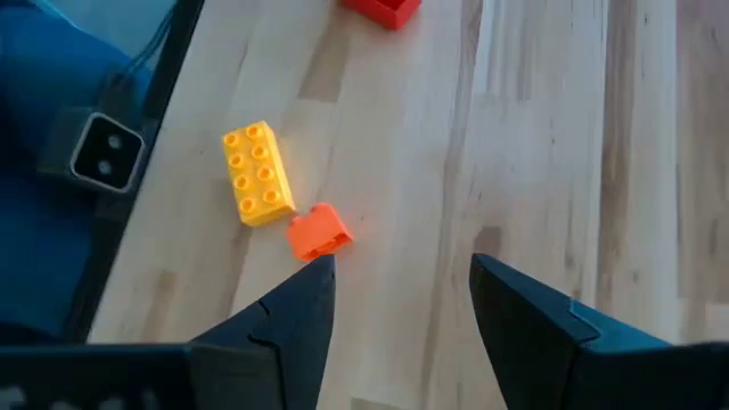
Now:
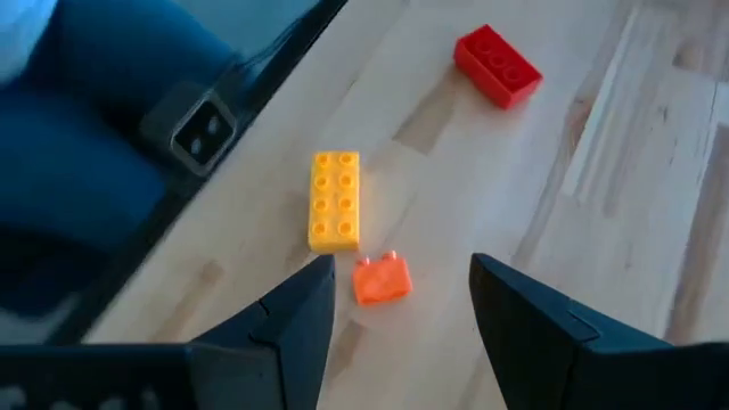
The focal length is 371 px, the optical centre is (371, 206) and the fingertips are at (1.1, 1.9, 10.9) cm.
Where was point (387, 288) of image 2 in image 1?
[322, 240]
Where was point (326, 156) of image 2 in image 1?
[234, 135]
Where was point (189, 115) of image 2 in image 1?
[82, 140]
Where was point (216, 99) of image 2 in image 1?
[107, 115]
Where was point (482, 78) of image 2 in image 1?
[365, 4]
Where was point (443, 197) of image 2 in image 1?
[361, 137]
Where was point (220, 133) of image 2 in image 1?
[128, 147]
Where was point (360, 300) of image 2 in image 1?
[298, 257]
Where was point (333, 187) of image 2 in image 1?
[248, 162]
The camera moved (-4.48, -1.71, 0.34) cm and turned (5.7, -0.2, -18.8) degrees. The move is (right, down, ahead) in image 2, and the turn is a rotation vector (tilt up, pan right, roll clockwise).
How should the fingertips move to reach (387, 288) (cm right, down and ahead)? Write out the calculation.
Same point in image 1: (322, 240)
Lens distortion: small
With the camera's turn undone = (322, 240) rotated by (-5.7, 0.2, 18.8) degrees = (308, 259)
Shift in x = 308 - 387 = -79 px
Pixels from centre = 308 - 371 = -63 px
Depth = (focal length * move right - pixels from centre * move ahead) / shift = (371 * (-4.48) - (-63) * 0.34) / (-79) = (-1662.08 - (-21.42)) / (-79) = -1640.66 / (-79) = 20.8 cm
Right of the camera = (x - centre x) * depth / focal length = (387 - 371) * 20.8 / 371 = 0.9 cm
Down from the camera = (y - centre y) * depth / focal length = (288 - 206) * 20.8 / 371 = 4.6 cm
From the fingertips = (right, down, depth) - fingertips = (0.9, 4.6, 20.8) - (1.1, 1.9, 10.9) = (-0.2, 2.7, 9.9) cm
Between the fingers? no
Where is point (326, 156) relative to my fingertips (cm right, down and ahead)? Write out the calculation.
Same point in image 1: (234, 135)
Lens distortion: small
With the camera's turn undone = (234, 135) rotated by (-5.7, 0.2, 18.8) degrees = (262, 133)
Shift in x = 262 - 326 = -64 px
Pixels from centre = 262 - 371 = -109 px
Depth = (focal length * move right - pixels from centre * move ahead) / shift = (371 * (-4.48) - (-109) * 0.34) / (-64) = (-1662.08 - (-37.06)) / (-64) = -1625.02 / (-64) = 25.4 cm
Right of the camera = (x - centre x) * depth / focal length = (326 - 371) * 25.4 / 371 = -3.1 cm
Down from the camera = (y - centre y) * depth / focal length = (156 - 206) * 25.4 / 371 = -3.4 cm
From the fingertips = (right, down, depth) - fingertips = (-3.1, -3.4, 25.4) - (1.1, 1.9, 10.9) = (-4.2, -5.3, 14.5) cm
Between the fingers? no
